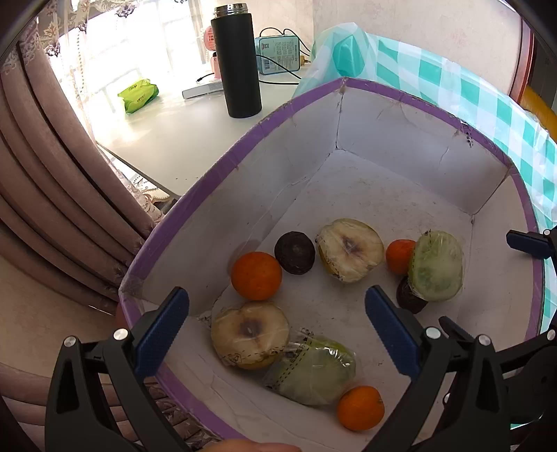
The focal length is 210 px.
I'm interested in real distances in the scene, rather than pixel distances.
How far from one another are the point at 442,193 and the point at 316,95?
0.22 meters

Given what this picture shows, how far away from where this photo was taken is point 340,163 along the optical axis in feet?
0.92

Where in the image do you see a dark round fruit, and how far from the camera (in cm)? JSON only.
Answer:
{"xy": [295, 253], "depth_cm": 19.6}

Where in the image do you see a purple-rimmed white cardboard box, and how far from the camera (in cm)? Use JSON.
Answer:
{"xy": [195, 209], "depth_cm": 12.9}

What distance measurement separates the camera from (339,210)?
0.800ft

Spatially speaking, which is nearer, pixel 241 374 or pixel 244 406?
pixel 244 406

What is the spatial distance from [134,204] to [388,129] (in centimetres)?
64.0

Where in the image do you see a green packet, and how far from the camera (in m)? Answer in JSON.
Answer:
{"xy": [138, 95], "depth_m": 0.467}

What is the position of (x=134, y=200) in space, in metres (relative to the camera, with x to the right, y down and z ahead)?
(-0.423, -0.083, 0.527)

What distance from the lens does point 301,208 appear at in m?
0.25

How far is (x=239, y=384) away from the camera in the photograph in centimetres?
11.6

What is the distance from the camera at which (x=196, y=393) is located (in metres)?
0.08

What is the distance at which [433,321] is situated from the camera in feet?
0.54

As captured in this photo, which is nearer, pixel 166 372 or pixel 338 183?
pixel 166 372

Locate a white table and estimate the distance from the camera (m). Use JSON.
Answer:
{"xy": [167, 132], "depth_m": 0.358}

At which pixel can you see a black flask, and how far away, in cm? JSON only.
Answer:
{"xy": [237, 59], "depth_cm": 25.9}

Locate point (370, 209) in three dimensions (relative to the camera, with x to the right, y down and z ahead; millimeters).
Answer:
(112, -24, 242)

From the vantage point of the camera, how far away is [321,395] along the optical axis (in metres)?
0.13

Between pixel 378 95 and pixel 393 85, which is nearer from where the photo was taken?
pixel 378 95

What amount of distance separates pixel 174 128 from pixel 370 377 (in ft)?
1.64

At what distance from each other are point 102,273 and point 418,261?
711 mm

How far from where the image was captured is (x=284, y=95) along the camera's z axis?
40.9cm
